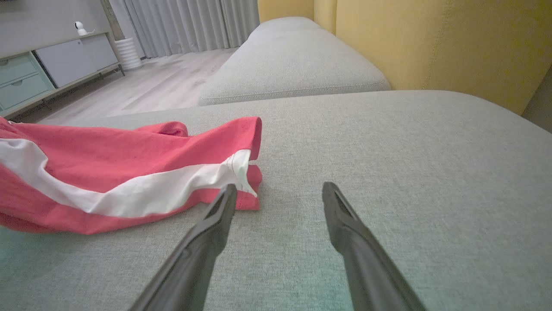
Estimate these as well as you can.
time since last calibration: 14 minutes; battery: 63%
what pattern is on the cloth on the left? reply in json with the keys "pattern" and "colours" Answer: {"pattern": "wide stripes", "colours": ["pinkish red", "white"]}
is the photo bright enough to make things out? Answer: yes, it's brightly lit, though the colours look a bit washed out.
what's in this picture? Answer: a gripper is reaching over a grey sofa with a yellow back, where a crumpled cloth is lying, with a cabinet and curtains in the background.
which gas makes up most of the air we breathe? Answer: nitrogen
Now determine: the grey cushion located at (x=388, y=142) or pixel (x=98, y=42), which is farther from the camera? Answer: Pixel (x=98, y=42).
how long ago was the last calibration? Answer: the last calibration was 14 minutes ago.
